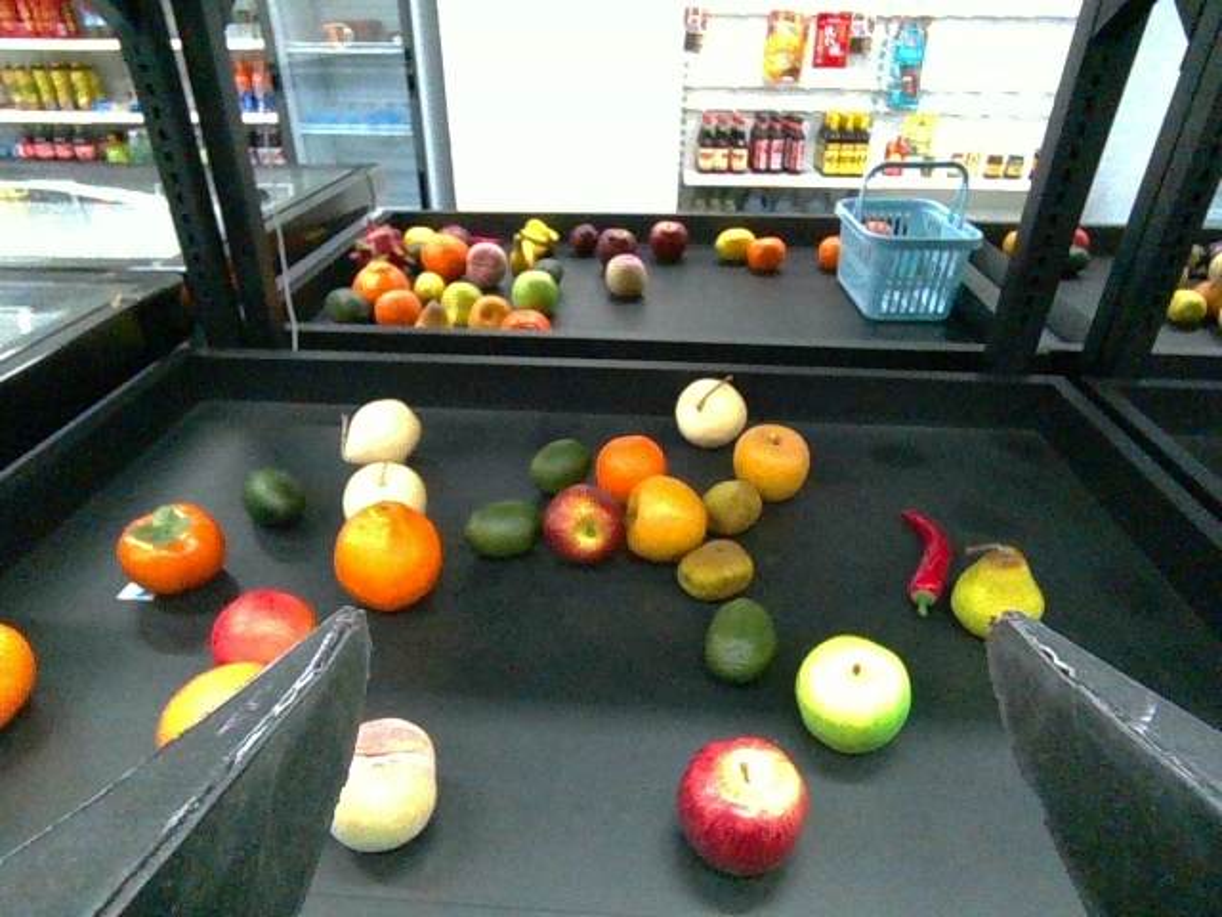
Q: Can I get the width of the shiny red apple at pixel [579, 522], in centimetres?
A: To fit around the shiny red apple at pixel [579, 522], the fingers should spread 7.6 centimetres.
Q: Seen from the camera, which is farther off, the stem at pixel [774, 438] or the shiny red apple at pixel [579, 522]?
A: Of the stem at pixel [774, 438] and the shiny red apple at pixel [579, 522], the more distant from the viewpoint is the stem.
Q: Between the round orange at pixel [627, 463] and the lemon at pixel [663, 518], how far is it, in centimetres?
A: The round orange at pixel [627, 463] lies at a distance from the lemon at pixel [663, 518] of about 10.9 centimetres.
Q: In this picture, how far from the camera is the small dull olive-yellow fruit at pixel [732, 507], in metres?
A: The estimated depth of the small dull olive-yellow fruit at pixel [732, 507] from the camera is 0.793 metres.
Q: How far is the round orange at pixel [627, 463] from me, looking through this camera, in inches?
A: In camera coordinates, the round orange at pixel [627, 463] has a depth of 32.4 inches.
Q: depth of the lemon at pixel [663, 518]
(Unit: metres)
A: The lemon at pixel [663, 518] is at a depth of 0.734 metres.
